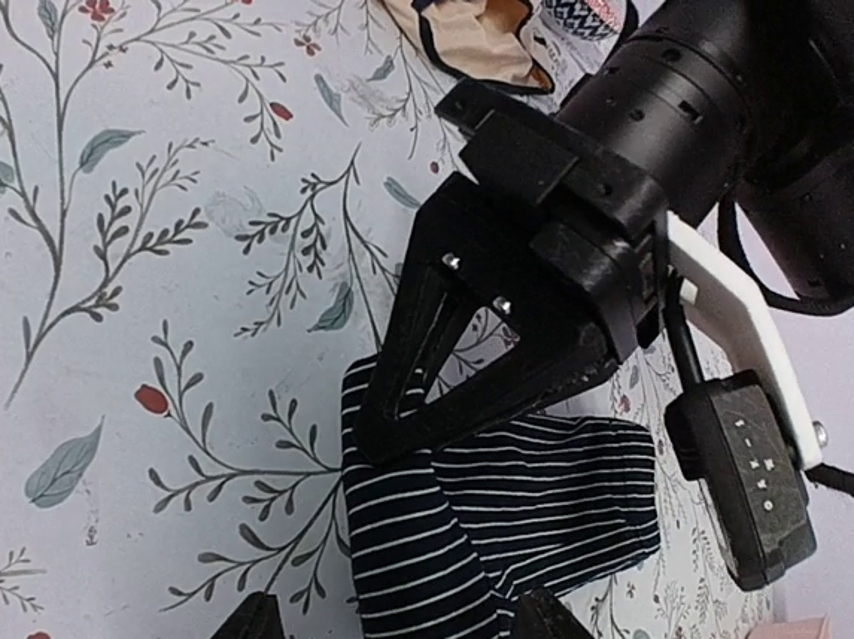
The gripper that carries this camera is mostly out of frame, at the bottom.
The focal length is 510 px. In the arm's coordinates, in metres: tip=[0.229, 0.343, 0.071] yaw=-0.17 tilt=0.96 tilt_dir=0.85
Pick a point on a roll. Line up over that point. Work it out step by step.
Roll: pixel (486, 522)
Spot straight below the gripper: (272, 581)
Error right in the image ~ 0.080 m
Error up in the image ~ 0.018 m
Image right, in the arm's axes = (cos(yaw), sin(yaw)) = (cos(-0.17), sin(-0.17)) = (0.986, -0.169)
Image up, in the arm's axes = (-sin(yaw), cos(yaw)) = (0.169, 0.986)
Move = error right * image right + error up * image up = 0.080 * (0.986, -0.169) + 0.018 * (0.169, 0.986) = (0.082, 0.004) m
Goal = tip + move = (0.229, 0.343) + (0.082, 0.004) = (0.311, 0.347) m
Length of the move = sqrt(0.082**2 + 0.004**2) = 0.082 m
Lined up before the move (within 0.02 m)? 0.082 >= 0.02, so no
